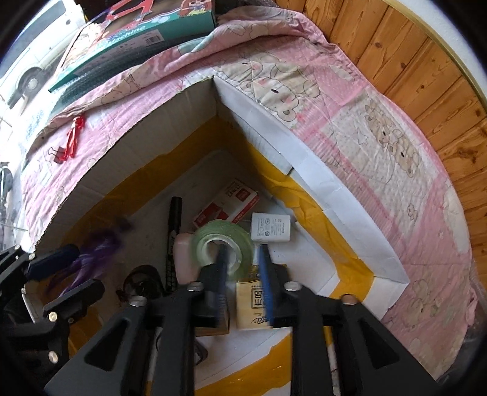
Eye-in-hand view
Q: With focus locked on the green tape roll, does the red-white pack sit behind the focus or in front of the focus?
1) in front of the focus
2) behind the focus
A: 2
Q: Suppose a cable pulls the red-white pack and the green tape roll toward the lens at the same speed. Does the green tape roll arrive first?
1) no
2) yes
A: 2
